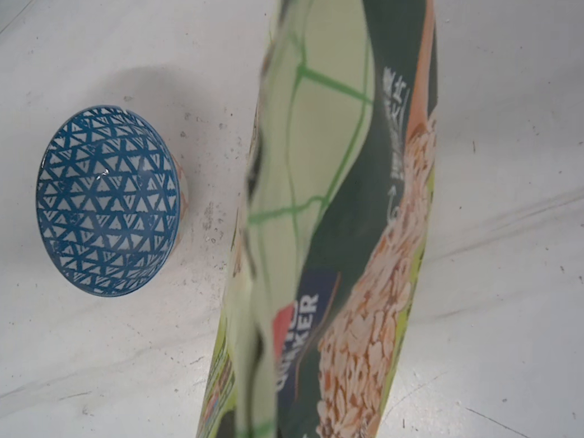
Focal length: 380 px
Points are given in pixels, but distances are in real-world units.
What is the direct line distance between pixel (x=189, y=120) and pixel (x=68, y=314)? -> 0.194 meters
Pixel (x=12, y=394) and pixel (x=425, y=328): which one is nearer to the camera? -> pixel (x=425, y=328)
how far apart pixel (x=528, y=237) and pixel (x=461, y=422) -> 0.111 meters
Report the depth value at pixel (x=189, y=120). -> 0.282 meters
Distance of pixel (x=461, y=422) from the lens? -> 0.242 meters
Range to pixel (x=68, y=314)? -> 0.314 meters
